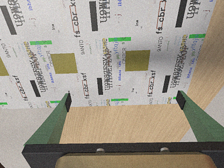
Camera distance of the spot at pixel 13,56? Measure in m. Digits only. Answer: 0.194
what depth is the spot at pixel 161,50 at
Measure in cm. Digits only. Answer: 19.5
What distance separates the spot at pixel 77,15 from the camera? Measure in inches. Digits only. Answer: 6.6
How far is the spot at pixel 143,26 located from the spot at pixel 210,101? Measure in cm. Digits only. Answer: 16.8
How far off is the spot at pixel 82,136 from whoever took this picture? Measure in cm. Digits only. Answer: 29.4
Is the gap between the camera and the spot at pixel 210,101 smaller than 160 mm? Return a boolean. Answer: false
